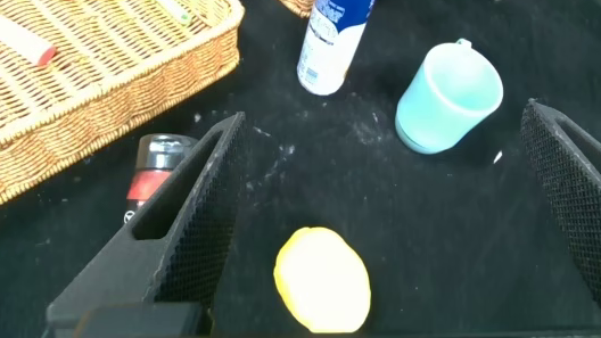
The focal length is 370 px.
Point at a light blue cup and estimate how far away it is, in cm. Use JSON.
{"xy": [439, 121], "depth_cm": 33.9}
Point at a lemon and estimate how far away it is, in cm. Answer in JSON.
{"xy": [321, 274], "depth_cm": 25.2}
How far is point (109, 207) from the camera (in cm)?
28.1
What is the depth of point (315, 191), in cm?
33.6
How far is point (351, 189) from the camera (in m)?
0.347
